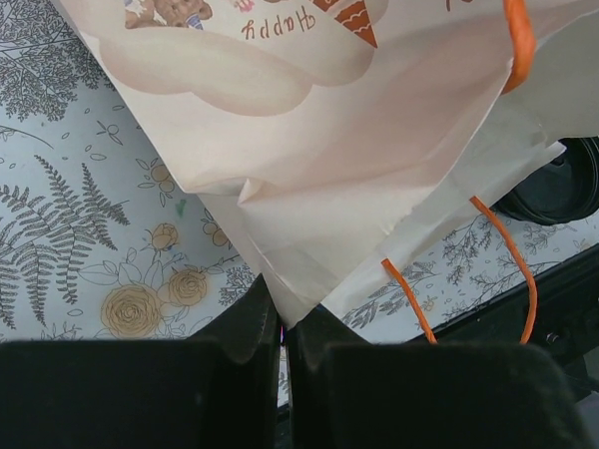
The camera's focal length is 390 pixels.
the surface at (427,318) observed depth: 13.1 in
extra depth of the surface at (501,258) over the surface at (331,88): 8.6 in
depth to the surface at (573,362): 14.8 in
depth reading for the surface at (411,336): 12.9 in
